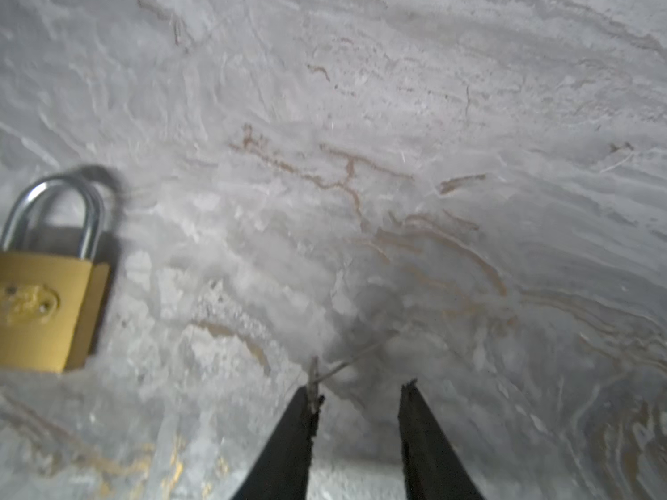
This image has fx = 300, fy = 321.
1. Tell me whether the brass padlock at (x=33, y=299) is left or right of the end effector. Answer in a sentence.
In this image, the brass padlock at (x=33, y=299) sits on the gripper's left.
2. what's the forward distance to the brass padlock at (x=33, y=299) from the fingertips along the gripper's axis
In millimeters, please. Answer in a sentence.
Measured along the approach axis, the fingertips are short of the brass padlock at (x=33, y=299) by 30mm.
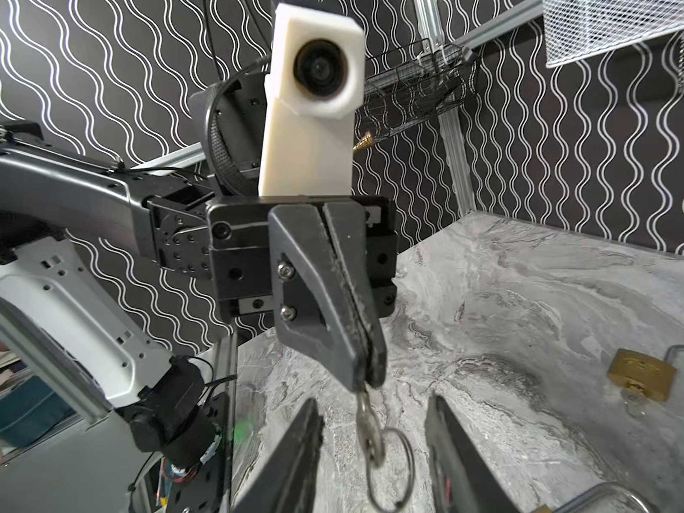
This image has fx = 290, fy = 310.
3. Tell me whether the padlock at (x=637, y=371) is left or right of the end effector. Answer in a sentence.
In this image, the padlock at (x=637, y=371) sits on the gripper's right.
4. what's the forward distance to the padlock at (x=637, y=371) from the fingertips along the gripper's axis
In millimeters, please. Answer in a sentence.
Measured along the approach axis, the fingertips are short of the padlock at (x=637, y=371) by 157mm.
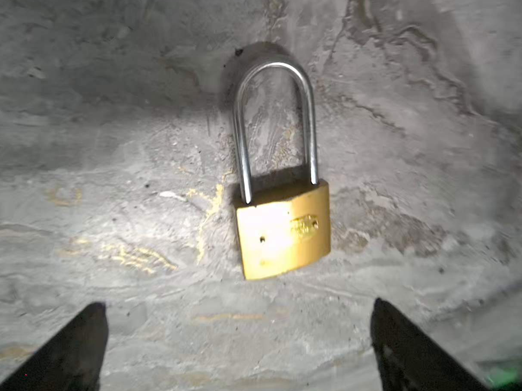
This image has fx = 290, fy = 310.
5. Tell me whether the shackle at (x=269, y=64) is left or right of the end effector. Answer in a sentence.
In this image, the shackle at (x=269, y=64) sits on the gripper's right.
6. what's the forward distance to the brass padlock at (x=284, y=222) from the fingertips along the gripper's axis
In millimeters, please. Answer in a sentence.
Measured along the approach axis, the fingertips are short of the brass padlock at (x=284, y=222) by 66mm.
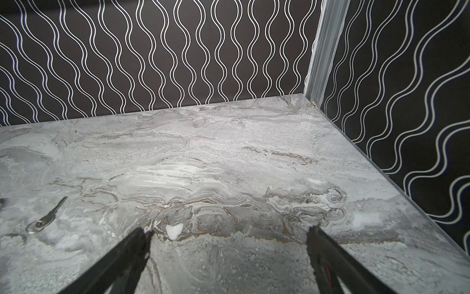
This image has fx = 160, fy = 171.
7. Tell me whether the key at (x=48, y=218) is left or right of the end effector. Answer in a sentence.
In this image, the key at (x=48, y=218) sits on the gripper's left.
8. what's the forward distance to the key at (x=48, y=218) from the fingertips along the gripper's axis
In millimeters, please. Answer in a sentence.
Measured along the approach axis, the fingertips are short of the key at (x=48, y=218) by 97mm.
